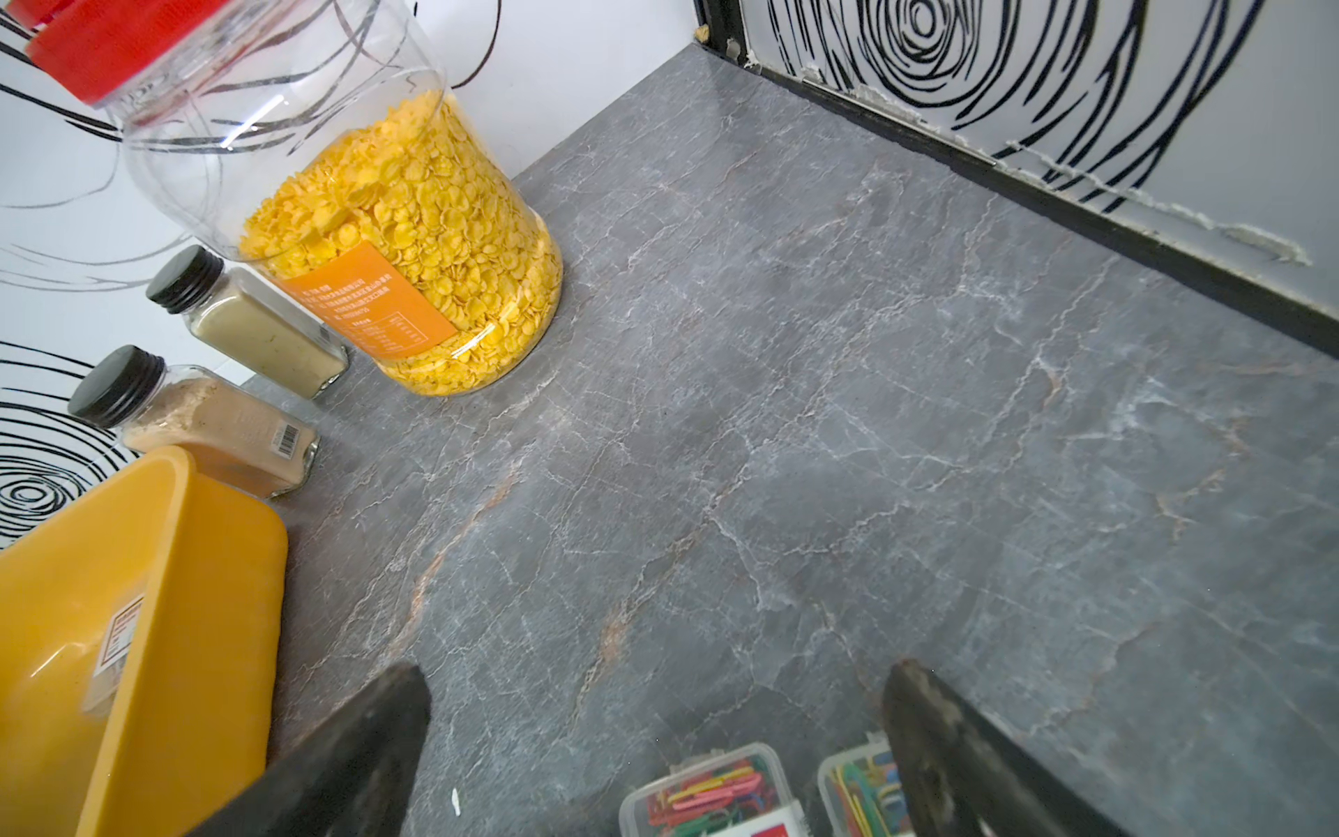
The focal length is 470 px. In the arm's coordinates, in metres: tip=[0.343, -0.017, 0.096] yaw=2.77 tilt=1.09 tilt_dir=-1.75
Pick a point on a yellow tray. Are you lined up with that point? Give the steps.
Yellow tray: pixel (169, 536)
Going straight down, the gripper lands at: (743, 714)
Gap right in the image ≈ -0.248 m
Gap up in the image ≈ 0.066 m
Image right, in the arm's axes = (cos(yaw), sin(yaw)) = (cos(2.77), sin(2.77)) = (-0.932, 0.363)
Image up, in the arm's axes = (-sin(yaw), cos(yaw)) = (-0.363, -0.932)
Move = gap right · image right + gap up · image up = -0.248 · (-0.932, 0.363) + 0.066 · (-0.363, -0.932) = (0.207, -0.152) m
Goal = tip + move = (0.343, -0.017) + (0.207, -0.152) = (0.550, -0.169) m
Length of the move = √(0.207² + (-0.152)²) = 0.257 m
Lined up (within 0.02 m)? 0.257 ≥ 0.02, so no
